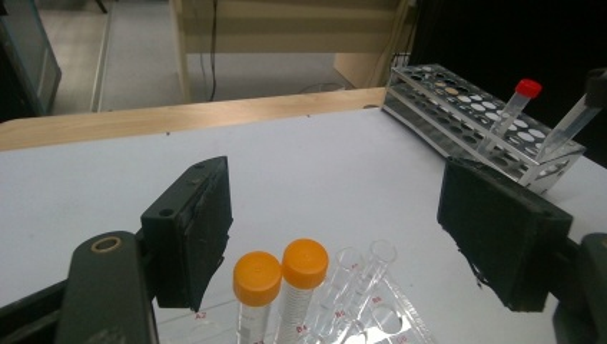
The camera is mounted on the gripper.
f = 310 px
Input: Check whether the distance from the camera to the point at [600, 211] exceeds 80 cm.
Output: no
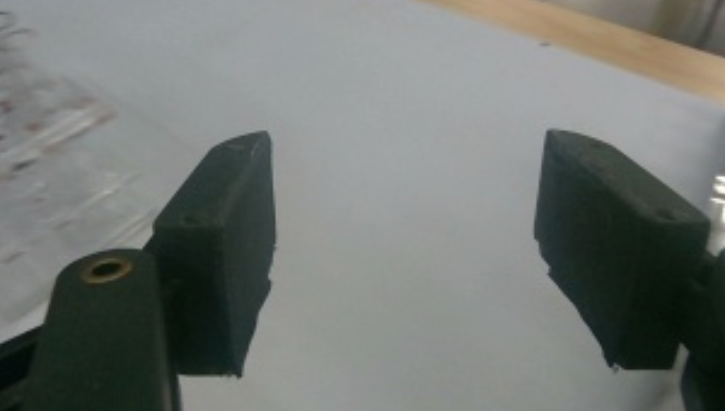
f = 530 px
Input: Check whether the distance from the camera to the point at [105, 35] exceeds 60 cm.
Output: no
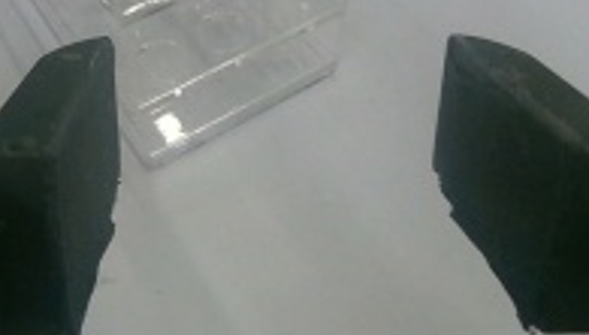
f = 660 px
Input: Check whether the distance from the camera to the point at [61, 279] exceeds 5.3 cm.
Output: yes
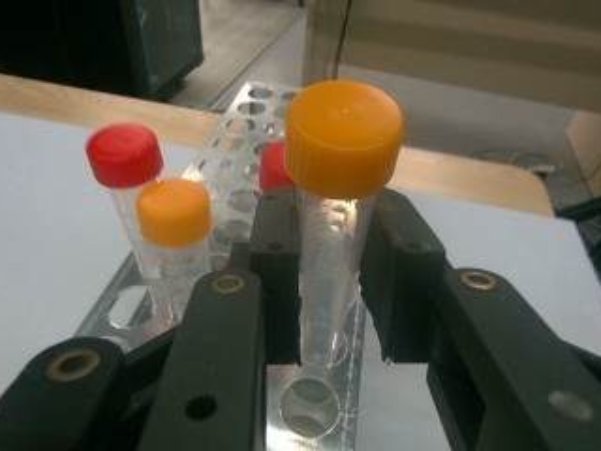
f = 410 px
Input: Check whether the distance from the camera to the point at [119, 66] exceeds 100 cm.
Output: yes
